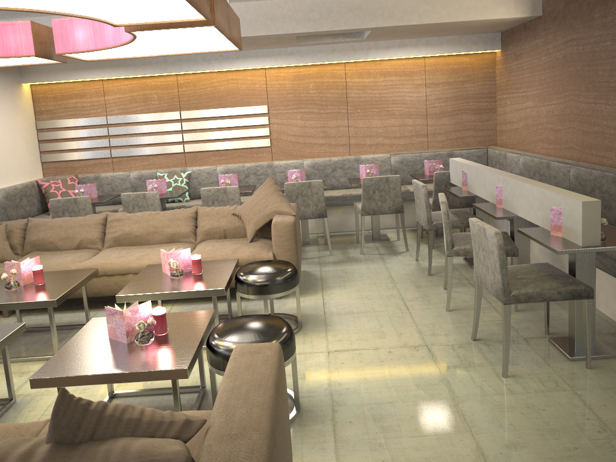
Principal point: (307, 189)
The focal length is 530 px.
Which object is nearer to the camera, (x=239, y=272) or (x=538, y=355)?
(x=538, y=355)

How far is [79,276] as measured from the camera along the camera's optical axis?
3.65 meters

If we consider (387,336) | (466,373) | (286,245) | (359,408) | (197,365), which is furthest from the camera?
(286,245)

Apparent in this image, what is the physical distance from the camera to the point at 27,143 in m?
6.31

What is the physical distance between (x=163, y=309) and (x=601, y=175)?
10.7ft

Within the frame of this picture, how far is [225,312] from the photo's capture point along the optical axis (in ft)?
12.9

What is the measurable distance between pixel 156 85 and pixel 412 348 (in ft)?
15.3

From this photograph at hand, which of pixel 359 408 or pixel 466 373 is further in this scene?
pixel 466 373

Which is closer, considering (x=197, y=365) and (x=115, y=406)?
(x=115, y=406)

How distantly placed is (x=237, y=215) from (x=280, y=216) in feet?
1.56

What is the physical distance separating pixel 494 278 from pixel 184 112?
15.3 feet

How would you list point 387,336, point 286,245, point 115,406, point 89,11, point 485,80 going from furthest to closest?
point 485,80 → point 286,245 → point 387,336 → point 89,11 → point 115,406

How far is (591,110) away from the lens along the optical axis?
4349 millimetres

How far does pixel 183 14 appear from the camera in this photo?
8.06 ft

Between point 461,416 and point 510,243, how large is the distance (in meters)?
1.47

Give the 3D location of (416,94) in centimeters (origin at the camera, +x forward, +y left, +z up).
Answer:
(648, -132, 115)

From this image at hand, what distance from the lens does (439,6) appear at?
200 inches

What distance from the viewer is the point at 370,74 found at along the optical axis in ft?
21.1

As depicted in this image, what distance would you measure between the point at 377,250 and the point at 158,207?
86.4 inches

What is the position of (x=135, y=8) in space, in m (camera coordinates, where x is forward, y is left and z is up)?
(2.27, 0.74, 0.77)

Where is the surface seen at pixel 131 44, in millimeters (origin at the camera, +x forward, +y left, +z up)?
(3270, 1086, 891)

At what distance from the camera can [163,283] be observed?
337cm

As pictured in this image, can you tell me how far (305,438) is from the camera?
234 centimetres
